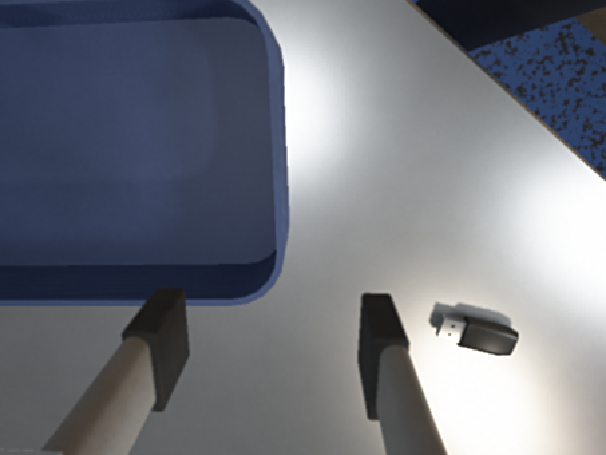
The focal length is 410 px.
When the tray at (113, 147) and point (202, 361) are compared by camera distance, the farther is point (202, 361).
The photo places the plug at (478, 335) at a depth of 8.5 inches.
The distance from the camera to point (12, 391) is 9.7 inches.
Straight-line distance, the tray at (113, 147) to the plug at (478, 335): 8.2 inches.
